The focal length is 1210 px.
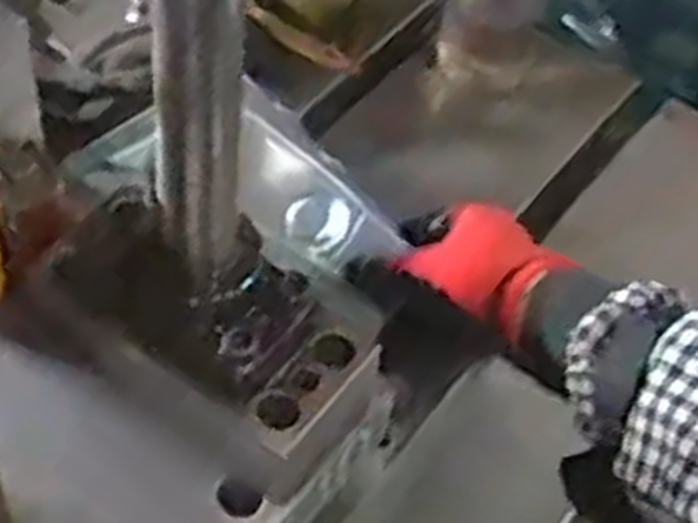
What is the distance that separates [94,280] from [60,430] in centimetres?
7.0

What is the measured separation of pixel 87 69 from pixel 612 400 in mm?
408

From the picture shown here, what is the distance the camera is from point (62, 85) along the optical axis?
75.5 centimetres

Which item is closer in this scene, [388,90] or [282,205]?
[282,205]

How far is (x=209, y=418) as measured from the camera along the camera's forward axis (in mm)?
539

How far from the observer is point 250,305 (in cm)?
49.4

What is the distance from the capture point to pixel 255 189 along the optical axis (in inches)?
26.88

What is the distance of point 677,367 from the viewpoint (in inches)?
19.50

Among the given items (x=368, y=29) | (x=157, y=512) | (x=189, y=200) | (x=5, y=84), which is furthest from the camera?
(x=368, y=29)

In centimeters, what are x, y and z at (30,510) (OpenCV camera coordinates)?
(-13.9, 10.9, 52.0)

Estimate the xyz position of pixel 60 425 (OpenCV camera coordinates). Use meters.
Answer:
(-0.130, 0.074, 0.537)

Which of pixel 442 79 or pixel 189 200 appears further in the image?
pixel 442 79

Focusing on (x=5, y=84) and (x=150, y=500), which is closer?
(x=150, y=500)

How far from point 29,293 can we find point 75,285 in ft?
0.083

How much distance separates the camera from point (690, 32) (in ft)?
6.111

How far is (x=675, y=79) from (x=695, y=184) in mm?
1128

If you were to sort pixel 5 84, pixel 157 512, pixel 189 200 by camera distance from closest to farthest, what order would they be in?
pixel 189 200 < pixel 157 512 < pixel 5 84

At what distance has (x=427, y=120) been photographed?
95.8 centimetres

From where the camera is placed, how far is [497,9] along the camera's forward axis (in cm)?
83.0

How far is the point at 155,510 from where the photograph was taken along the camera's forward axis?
0.517m

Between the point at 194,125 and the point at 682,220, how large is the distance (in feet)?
1.985

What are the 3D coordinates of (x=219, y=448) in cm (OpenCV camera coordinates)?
(-5.8, 8.4, 54.0)

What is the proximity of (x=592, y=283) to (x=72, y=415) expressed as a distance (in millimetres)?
243
